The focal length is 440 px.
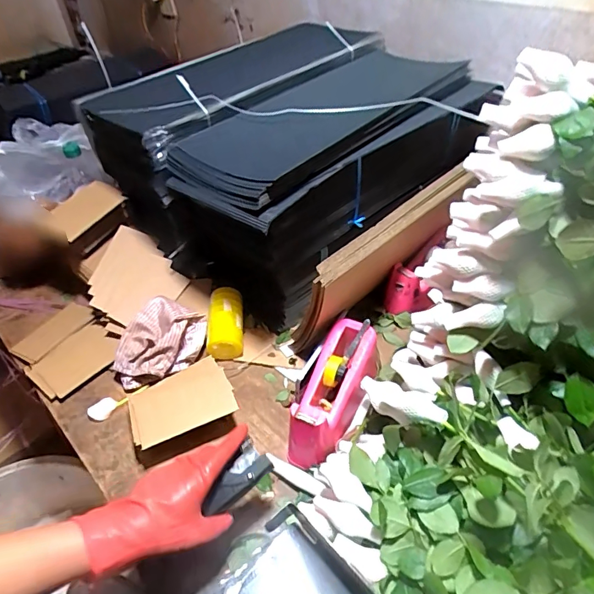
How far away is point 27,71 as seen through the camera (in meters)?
2.334

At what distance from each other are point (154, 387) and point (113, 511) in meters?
0.251

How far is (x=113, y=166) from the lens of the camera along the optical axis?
88.8 cm

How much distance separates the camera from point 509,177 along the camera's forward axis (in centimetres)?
50.2

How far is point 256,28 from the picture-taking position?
4.072 ft

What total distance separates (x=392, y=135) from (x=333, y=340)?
1.117ft

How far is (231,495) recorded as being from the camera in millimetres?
507

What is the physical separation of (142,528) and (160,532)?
0.019 m

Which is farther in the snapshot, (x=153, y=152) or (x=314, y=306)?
(x=153, y=152)

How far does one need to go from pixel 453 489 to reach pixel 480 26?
80.7 cm

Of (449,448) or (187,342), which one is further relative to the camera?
(187,342)

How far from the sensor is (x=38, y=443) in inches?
51.78

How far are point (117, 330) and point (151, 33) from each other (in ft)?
4.042

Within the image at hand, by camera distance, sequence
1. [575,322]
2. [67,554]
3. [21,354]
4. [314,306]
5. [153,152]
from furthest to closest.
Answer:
[21,354] → [153,152] → [314,306] → [575,322] → [67,554]

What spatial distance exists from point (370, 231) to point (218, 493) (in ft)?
1.362

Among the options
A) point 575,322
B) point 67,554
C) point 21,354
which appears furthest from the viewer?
point 21,354

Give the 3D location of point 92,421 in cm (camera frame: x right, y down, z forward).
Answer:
(-32.3, 19.6, 69.0)

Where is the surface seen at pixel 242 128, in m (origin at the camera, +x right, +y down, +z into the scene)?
(-0.087, -0.268, 0.697)

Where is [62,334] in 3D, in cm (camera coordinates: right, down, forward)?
(-43.2, 6.9, 80.3)

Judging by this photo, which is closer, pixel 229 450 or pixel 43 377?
pixel 229 450

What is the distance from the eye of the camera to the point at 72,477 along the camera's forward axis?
1.125m

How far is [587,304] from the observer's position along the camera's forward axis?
18.83 inches

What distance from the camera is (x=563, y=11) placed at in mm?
709
